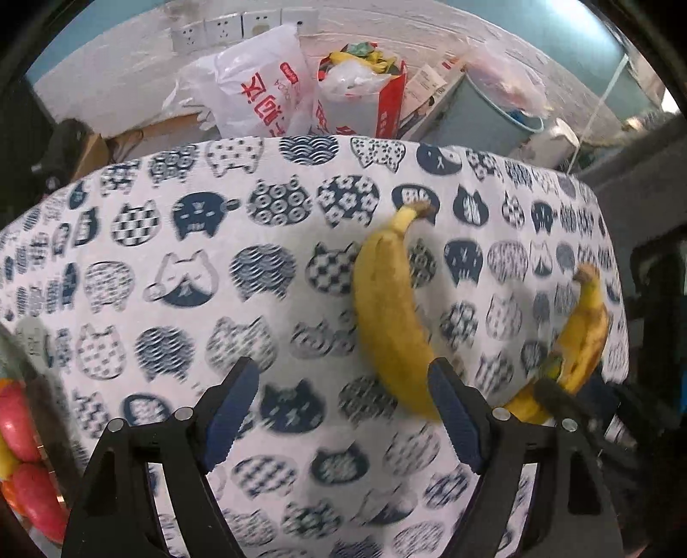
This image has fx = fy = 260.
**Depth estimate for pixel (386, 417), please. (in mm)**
Maybe 161 mm.

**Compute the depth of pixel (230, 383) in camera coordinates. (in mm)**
Around 89 mm.

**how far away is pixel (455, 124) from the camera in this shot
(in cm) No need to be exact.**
Pixel (455, 124) sits about 53 cm away.

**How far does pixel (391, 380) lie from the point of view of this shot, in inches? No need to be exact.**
Maybe 6 in.

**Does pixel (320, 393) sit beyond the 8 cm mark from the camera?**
Yes.

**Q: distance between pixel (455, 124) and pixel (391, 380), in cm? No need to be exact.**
Best guess: 66 cm.

